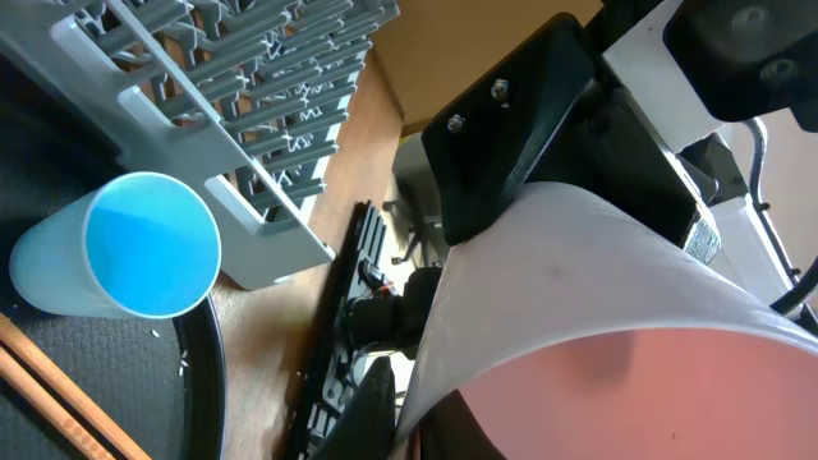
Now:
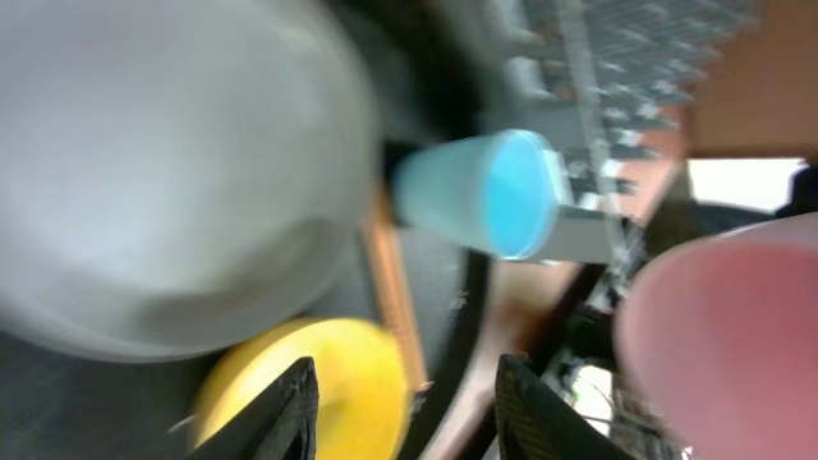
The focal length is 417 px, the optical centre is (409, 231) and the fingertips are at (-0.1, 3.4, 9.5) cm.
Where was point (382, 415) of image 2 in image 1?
out of view
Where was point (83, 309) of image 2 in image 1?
out of view
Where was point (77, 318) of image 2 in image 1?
out of view
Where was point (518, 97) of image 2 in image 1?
[142, 133]
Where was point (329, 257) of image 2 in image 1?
out of view
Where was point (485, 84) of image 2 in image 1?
[101, 126]
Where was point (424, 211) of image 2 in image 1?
[57, 296]
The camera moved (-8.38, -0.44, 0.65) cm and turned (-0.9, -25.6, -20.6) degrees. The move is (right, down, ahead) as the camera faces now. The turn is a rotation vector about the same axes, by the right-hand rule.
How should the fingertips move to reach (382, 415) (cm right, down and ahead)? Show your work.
In image 1: out of view, so can't triangulate
Depth by eye ~ 25.6 cm
Right of the camera = (x - centre x) * depth / focal length = (382 - 409) * 25.6 / 417 = -1.7 cm
Down from the camera = (y - centre y) * depth / focal length = (415 - 231) * 25.6 / 417 = 11.3 cm
Offset = (right, down, depth) - fingertips = (-1.7, 11.3, 25.6) - (-0.1, 3.4, 9.5) = (-1.6, 7.9, 16.1) cm
Between the fingers? no
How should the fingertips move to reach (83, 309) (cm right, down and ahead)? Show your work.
In image 1: out of view, so can't triangulate
Depth by eye ~ 17.1 cm
Right of the camera ~ -13.6 cm
Down from the camera ~ 3.3 cm
Offset = (right, down, depth) - fingertips = (-13.6, 3.3, 17.1) - (-0.1, 3.4, 9.5) = (-13.5, -0.1, 7.6) cm
Between the fingers? no
